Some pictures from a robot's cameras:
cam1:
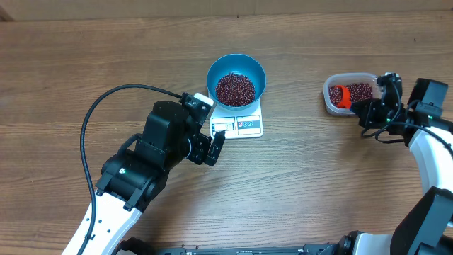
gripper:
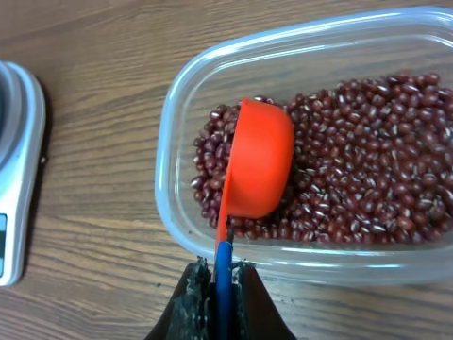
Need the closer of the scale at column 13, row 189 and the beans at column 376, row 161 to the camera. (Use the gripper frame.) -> Depth-wise, of the scale at column 13, row 189 and the beans at column 376, row 161, the nearer is the beans.
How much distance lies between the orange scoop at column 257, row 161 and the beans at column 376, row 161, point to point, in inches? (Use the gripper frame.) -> Straight-line distance, the orange scoop at column 257, row 161 to the beans at column 376, row 161: 2.8 inches.
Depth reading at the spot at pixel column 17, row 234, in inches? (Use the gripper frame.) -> The spot at pixel column 17, row 234 is at a depth of 10.8 inches.
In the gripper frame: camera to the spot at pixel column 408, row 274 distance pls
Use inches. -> The range from the camera to the spot at pixel column 408, row 274 is 4.5 inches.
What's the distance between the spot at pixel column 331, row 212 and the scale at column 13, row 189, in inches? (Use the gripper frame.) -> The real-world distance between the spot at pixel column 331, row 212 and the scale at column 13, row 189 is approximately 10.8 inches.
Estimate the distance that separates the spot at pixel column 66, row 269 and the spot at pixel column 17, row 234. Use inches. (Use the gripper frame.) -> Going straight from the spot at pixel column 66, row 269 to the spot at pixel column 17, row 234 covers 2.3 inches.
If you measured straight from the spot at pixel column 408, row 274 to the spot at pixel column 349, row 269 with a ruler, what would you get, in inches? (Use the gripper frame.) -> The Euclidean distance from the spot at pixel column 408, row 274 to the spot at pixel column 349, row 269 measures 0.8 inches.
